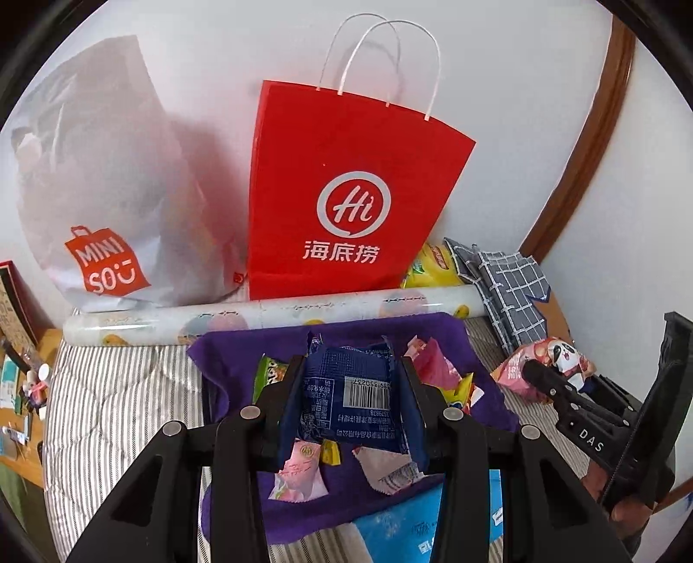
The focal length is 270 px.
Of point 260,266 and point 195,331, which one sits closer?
point 195,331

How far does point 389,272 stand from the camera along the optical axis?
0.372 m

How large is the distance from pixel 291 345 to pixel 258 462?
238 mm

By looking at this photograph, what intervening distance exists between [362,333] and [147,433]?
28.0cm

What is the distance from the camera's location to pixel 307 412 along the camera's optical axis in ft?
0.307

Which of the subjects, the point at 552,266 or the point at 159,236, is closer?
the point at 159,236

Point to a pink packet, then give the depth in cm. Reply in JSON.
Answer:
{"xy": [299, 477], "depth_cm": 17.8}

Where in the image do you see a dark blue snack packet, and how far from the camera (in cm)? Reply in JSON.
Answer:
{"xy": [351, 396], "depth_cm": 9.6}

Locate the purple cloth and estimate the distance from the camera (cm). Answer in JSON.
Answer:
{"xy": [260, 347], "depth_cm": 27.7}

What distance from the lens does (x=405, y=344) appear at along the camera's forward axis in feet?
1.155

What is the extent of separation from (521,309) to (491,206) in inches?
9.07

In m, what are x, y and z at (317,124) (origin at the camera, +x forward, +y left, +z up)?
(0.205, 0.030, 0.154)

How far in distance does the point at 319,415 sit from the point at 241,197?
342mm

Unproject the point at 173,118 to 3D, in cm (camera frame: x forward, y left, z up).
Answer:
(22.4, 22.2, 22.1)

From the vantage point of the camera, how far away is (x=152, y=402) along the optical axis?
8.20 inches

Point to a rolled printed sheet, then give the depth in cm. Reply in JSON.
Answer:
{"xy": [260, 316], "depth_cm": 28.0}

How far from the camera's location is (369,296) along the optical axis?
0.344m

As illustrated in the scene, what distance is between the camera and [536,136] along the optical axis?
1.242 feet

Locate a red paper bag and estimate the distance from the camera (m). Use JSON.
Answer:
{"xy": [347, 195], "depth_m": 0.272}

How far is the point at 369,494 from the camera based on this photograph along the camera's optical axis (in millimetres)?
204

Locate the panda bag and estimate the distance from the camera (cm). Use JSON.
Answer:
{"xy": [550, 360], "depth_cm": 16.9}

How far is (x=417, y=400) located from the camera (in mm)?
81

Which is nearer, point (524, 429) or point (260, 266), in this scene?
point (524, 429)
